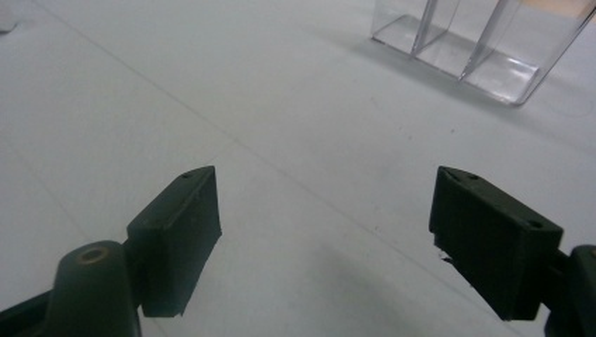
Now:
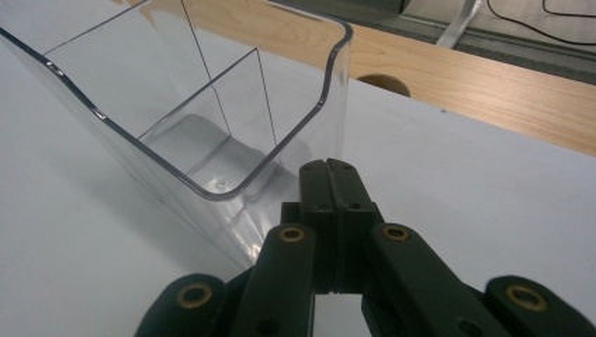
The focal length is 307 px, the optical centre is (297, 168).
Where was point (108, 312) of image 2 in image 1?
[285, 51]
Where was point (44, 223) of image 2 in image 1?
[233, 19]
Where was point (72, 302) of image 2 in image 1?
[262, 46]
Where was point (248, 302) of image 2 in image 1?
on the gripper
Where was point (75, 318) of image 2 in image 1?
[266, 52]
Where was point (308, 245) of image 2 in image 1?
on the gripper
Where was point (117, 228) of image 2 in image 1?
[280, 24]
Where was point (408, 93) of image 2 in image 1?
out of view
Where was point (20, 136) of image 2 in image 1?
out of view
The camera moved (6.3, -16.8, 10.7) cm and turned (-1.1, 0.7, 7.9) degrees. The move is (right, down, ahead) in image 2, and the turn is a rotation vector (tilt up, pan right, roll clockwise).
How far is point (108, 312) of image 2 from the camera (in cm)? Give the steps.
Same point in image 1: (285, 51)
Lens distortion: small
Without the rotation = (285, 51) rotated by (1.1, -0.7, -7.9) degrees = (265, 47)
Parallax in y = 47 - 312 = -265 px
Pixels from centre = 47 - 168 = -121 px
Depth = (focal length * move down - pixels from centre * move ahead) / parallax = (307 * (-16.8) - (-121) * 10.7) / (-265) = (-5157.6 - (-1294.7)) / (-265) = -3862.9 / (-265) = 14.6 cm
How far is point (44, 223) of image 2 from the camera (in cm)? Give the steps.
Same point in image 1: (233, 19)
Lens distortion: small
Without the rotation = (233, 19) rotated by (1.1, -0.7, -7.9) degrees = (208, 22)
Parallax in y = 22 - 223 = -201 px
Pixels from centre = 22 - 168 = -146 px
Depth = (focal length * move down - pixels from centre * move ahead) / parallax = (307 * (-16.8) - (-146) * 10.7) / (-201) = (-5157.6 - (-1562.2)) / (-201) = -3595.4 / (-201) = 17.9 cm
